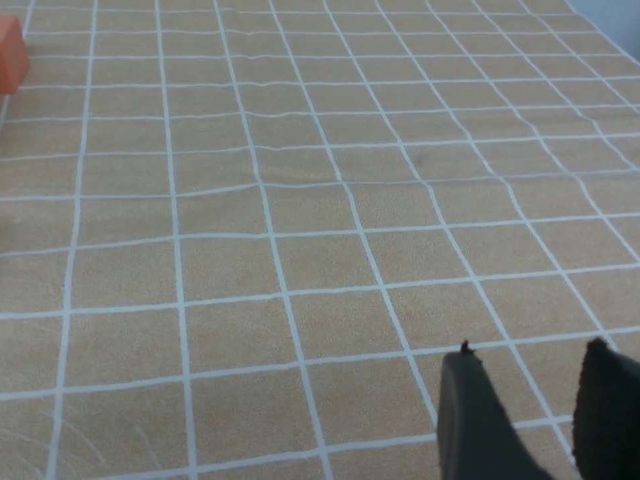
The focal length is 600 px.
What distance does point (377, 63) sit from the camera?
46.5 centimetres

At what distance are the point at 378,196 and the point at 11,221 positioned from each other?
19.4 centimetres

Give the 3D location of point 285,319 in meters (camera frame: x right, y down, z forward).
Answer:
(-0.016, 0.036, 0.272)

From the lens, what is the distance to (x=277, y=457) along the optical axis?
0.736ft

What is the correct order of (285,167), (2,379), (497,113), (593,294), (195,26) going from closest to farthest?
(2,379) → (593,294) → (285,167) → (497,113) → (195,26)

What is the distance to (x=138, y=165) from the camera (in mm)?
342

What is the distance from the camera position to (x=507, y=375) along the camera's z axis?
0.265 m

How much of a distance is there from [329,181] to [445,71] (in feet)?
0.572

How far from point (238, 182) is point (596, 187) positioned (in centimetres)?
21.5

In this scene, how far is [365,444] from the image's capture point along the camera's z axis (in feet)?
0.763

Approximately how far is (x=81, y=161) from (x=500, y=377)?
24.8 centimetres

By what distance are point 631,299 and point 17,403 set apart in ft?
0.932

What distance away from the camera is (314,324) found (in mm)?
272

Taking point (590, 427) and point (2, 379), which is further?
point (2, 379)

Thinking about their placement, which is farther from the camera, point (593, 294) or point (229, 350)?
point (593, 294)

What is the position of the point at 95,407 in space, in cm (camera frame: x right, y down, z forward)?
(-8.7, 6.4, 22.9)

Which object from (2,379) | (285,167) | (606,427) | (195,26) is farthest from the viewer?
(195,26)

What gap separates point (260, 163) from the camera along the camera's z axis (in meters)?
0.357

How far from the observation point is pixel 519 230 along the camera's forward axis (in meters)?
0.338

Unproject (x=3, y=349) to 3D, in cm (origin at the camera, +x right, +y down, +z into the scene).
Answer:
(-13.0, 4.5, 24.3)

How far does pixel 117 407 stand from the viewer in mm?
230

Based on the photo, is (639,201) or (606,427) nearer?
(606,427)

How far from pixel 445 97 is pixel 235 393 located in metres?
0.285
